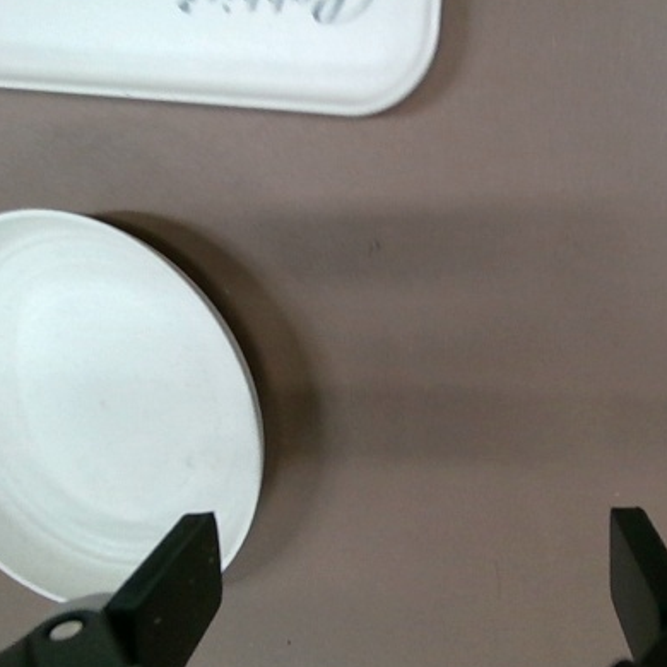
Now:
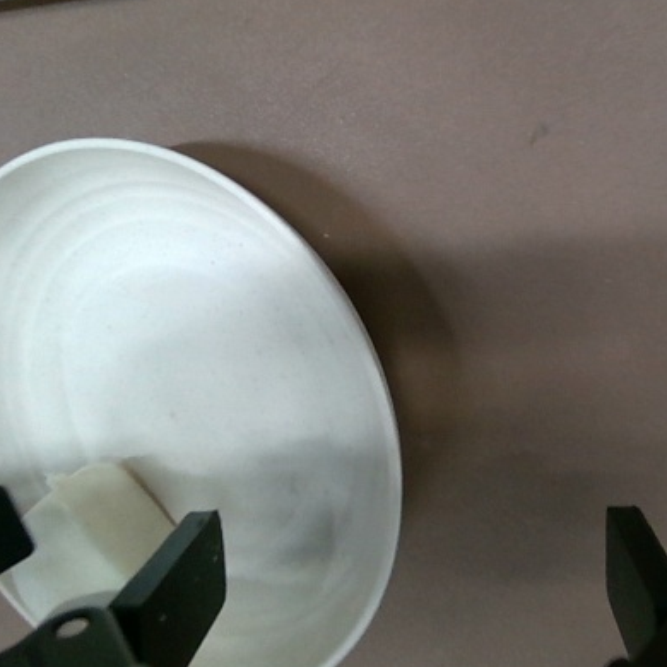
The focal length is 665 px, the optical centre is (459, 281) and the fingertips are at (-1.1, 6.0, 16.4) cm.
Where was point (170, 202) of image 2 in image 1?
[94, 251]
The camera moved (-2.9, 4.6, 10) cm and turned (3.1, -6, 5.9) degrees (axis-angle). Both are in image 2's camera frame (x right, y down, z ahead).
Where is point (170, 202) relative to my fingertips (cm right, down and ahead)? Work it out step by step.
In image 1: (94, 251)
Lens distortion: small
Corrected for the turn = (94, 251) rotated by (-3.1, 6, -5.9) degrees = (180, 320)
Parallax in y = 320 - 202 = 118 px
Pixels from centre = 320 - 281 = 39 px
Depth = (focal length × move down - pixels from centre × move ahead) / parallax = (665 × 4.6 - 39 × 10) / 118 = (3059 - 390) / 118 = 2669 / 118 = 22.6 cm
Right of the camera = (x - centre x) × depth / focal length = (170 - 459) × 22.6 / 665 = -9.8 cm
Down from the camera = (y - centre y) × depth / focal length = (202 - 281) × 22.6 / 665 = -2.7 cm
From the fingertips = (right, down, depth) - fingertips = (-9.8, -2.7, 22.6) - (-1.1, 6.0, 16.4) = (-8.7, -8.7, 6.2) cm
Would closing now pinch that exact spot? no
